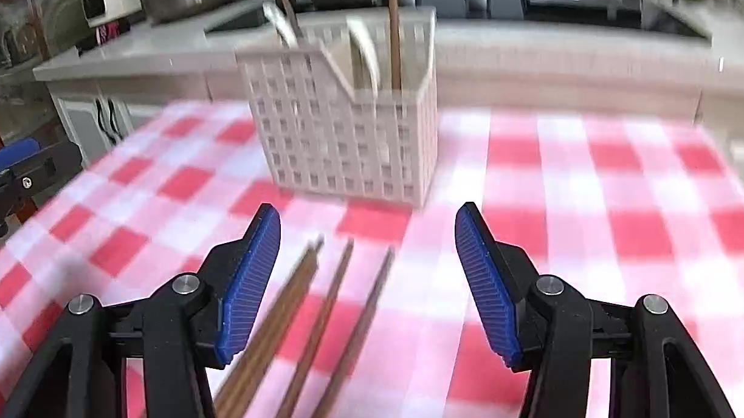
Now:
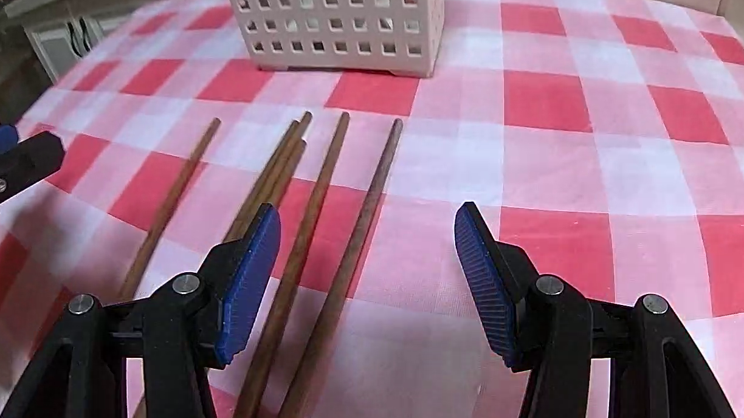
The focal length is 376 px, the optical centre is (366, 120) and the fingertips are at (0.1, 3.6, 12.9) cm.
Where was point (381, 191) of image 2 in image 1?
[375, 302]
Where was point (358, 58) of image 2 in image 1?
[363, 193]
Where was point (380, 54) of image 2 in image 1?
[380, 191]
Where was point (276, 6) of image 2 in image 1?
[298, 146]
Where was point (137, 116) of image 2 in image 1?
[173, 220]
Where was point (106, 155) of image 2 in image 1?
[147, 252]
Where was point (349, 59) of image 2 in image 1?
[356, 192]
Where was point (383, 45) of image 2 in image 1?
[383, 184]
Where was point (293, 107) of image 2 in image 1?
[309, 230]
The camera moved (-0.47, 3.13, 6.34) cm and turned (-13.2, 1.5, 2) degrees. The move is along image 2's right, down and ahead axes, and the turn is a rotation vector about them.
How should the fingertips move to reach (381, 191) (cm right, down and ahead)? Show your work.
Same point in image 1: (375, 302)
Lens distortion: too large to triangulate
Depth ≈ 18.6 cm
Right of the camera = (x - centre x) * depth / focal length = (381 - 366) * 18.6 / 376 = 0.7 cm
Down from the camera = (y - centre y) * depth / focal length = (191 - 120) * 18.6 / 376 = 3.5 cm
Offset = (right, down, depth) - fingertips = (0.7, 3.5, 18.6) - (0.1, 3.6, 12.9) = (0.6, -0.1, 5.7) cm
Between the fingers? no
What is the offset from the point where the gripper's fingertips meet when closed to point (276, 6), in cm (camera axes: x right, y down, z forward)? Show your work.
Same point in image 1: (298, 146)
Lens distortion: too large to triangulate
Depth ≈ 24.2 cm
Right of the camera ≈ -6.2 cm
Down from the camera ≈ -7.8 cm
Offset = (right, down, depth) - fingertips = (-6.2, -7.8, 24.2) - (0.1, 3.6, 12.9) = (-6.3, -11.4, 11.3) cm
Between the fingers? no
